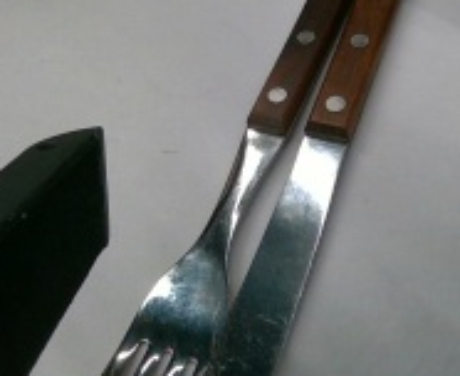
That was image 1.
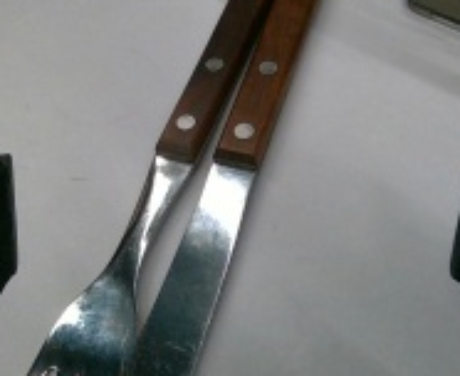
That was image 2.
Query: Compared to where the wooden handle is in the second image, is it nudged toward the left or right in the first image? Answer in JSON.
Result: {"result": "right"}
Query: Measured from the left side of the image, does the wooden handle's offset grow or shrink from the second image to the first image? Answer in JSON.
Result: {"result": "grow"}
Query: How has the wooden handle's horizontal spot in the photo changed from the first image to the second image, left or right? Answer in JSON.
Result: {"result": "left"}
